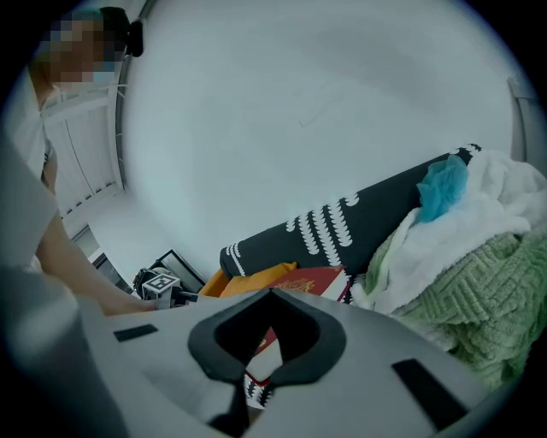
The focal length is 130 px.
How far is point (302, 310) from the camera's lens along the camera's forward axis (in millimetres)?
67

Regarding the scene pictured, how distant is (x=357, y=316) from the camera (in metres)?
0.054

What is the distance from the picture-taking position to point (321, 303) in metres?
0.074

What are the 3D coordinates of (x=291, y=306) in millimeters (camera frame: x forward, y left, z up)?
(75, -11, -58)

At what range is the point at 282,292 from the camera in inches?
3.63

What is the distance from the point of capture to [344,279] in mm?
234

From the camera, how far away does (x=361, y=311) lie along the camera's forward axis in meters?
0.057

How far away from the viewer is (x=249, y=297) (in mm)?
86

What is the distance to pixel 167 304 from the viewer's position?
0.169 m

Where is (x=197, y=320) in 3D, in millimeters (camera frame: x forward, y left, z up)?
(51, 41, -53)

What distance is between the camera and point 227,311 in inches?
2.54
